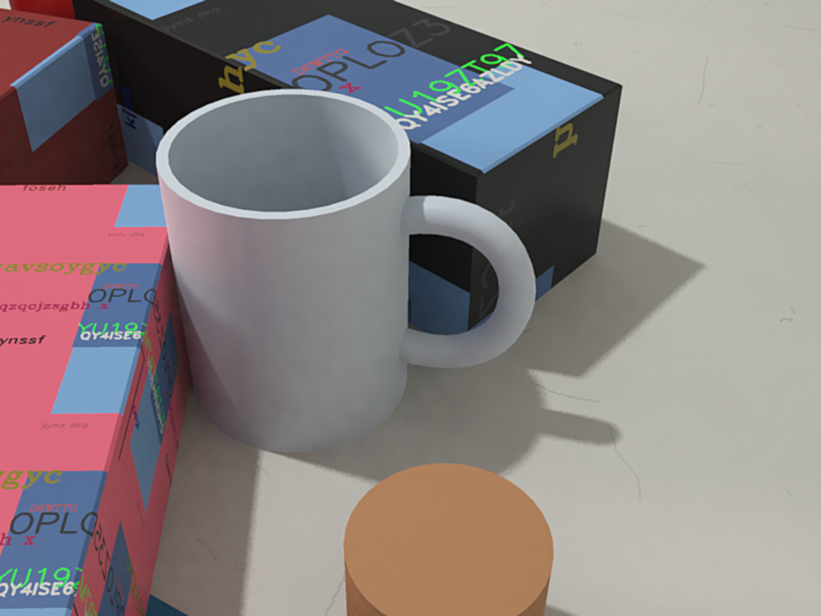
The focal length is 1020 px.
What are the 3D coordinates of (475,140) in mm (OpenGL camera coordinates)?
(19, 49, -298)

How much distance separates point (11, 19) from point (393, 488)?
252mm

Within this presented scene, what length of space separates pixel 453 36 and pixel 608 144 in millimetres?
66

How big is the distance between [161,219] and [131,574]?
10.2cm

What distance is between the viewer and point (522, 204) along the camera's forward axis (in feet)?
1.020

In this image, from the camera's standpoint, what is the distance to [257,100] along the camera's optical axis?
0.291 m

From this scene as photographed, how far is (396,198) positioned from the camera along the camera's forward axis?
261mm

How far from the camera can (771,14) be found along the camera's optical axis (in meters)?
0.540

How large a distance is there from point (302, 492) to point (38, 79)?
17.3 centimetres

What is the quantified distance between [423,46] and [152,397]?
0.158 metres

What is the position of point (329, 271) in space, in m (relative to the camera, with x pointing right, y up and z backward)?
(-0.020, 0.009, -0.256)

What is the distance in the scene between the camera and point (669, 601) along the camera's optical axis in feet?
0.843

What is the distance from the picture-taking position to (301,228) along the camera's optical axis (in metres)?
0.245

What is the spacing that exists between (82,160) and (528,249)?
17.3cm

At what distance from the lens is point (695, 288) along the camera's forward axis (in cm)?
35.7

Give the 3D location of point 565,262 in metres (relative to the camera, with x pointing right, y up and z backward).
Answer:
(0.054, 0.016, -0.354)

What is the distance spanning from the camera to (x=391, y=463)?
0.292 m

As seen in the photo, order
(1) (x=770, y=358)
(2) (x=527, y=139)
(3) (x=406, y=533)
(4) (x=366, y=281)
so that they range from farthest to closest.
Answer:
(1) (x=770, y=358)
(2) (x=527, y=139)
(4) (x=366, y=281)
(3) (x=406, y=533)

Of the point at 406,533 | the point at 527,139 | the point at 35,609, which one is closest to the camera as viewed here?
the point at 35,609

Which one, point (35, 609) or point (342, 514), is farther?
point (342, 514)

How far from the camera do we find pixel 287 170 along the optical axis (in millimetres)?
308

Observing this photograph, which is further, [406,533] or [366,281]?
[366,281]

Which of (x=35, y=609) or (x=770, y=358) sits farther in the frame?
(x=770, y=358)
